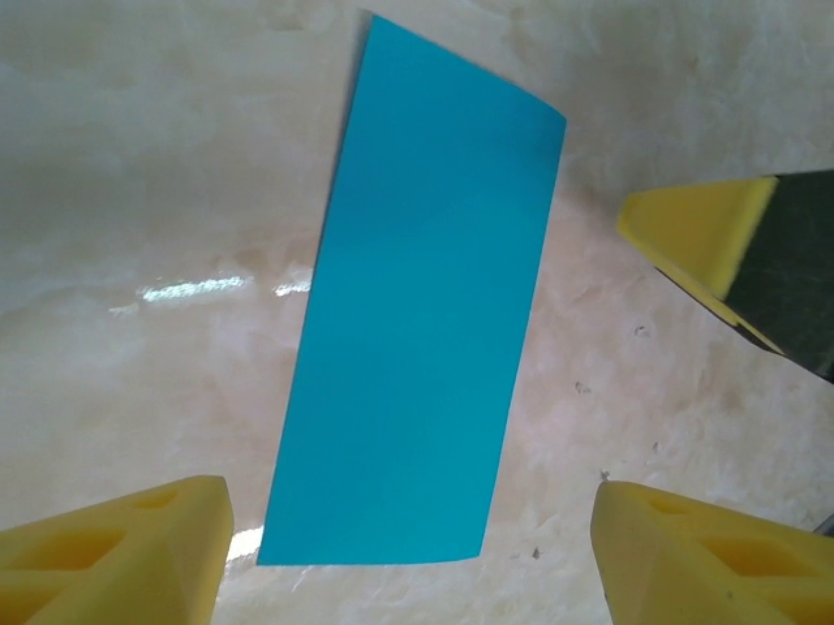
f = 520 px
**The paper — how long is it?**
Best guess, 19.9 cm.

